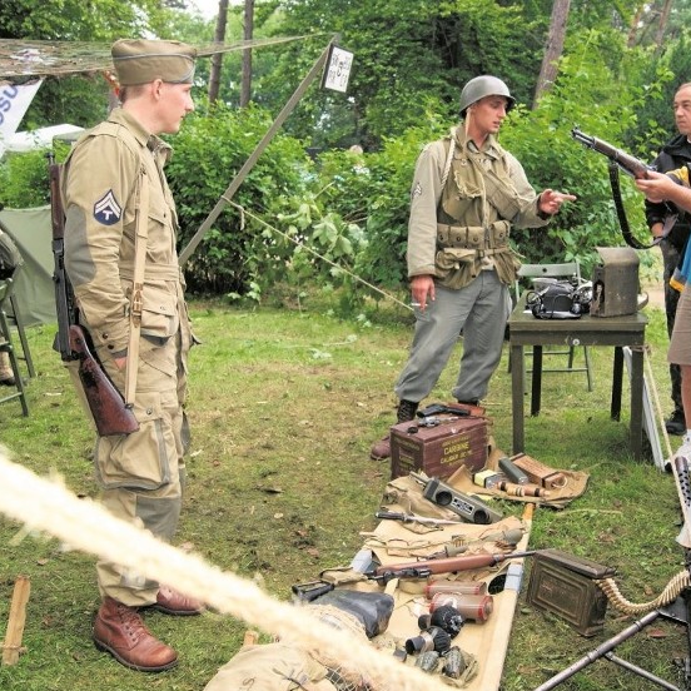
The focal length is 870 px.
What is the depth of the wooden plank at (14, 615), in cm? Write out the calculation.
Opposite edges: (23, 576), (9, 665)
Actual size ≈ 37.1 cm
Size in pixels = sqrt((23 - 9)^2 + (665 - 576)^2) = 90 px
Depth = focal length * actual size / size in pixels = 870 * 37.1 / 90 = 358.6 cm
